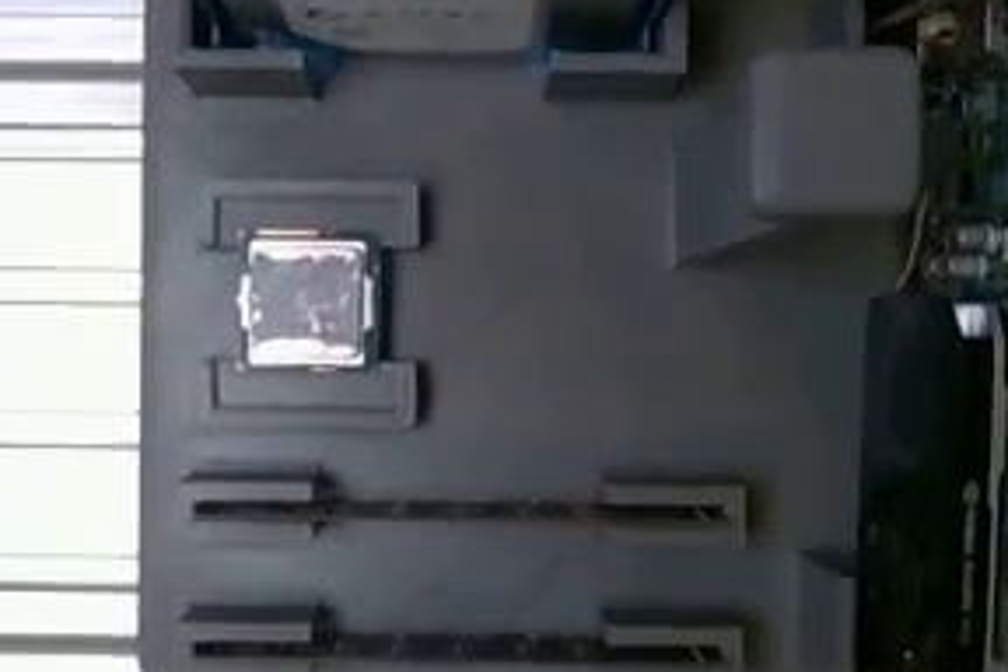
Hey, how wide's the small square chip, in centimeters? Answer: 3.5 centimeters
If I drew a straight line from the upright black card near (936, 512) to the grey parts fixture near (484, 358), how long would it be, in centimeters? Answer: 12.2 centimeters
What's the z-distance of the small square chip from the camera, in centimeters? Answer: 35.7 centimeters
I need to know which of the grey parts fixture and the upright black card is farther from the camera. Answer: The grey parts fixture
